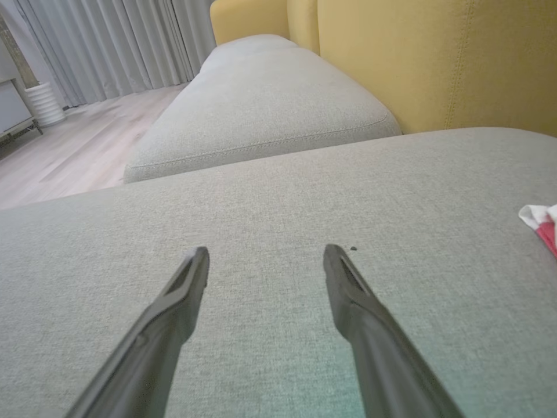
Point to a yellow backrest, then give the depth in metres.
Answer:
[470, 58], 0.441 metres

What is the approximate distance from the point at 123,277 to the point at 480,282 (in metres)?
0.234

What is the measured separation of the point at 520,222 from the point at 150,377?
249 millimetres

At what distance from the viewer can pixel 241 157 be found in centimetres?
53.3

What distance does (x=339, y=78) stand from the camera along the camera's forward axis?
0.743 meters

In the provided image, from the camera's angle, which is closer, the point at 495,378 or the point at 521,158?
the point at 495,378

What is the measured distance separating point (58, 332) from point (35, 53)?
13.504ft

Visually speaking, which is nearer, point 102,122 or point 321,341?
point 321,341

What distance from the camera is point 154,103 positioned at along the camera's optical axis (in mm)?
2706

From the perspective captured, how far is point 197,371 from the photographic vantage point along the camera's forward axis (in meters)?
0.140

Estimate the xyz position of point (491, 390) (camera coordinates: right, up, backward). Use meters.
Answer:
(0.094, -0.080, -0.121)

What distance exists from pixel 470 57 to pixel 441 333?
1.495ft

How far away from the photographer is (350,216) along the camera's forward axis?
23.0cm

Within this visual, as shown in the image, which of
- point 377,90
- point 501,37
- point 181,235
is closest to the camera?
point 181,235

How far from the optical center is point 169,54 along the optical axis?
10.606 ft

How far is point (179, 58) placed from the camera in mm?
3272

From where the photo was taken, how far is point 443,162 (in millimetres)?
293

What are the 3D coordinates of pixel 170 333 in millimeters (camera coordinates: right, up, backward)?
(-28, -33, -71)
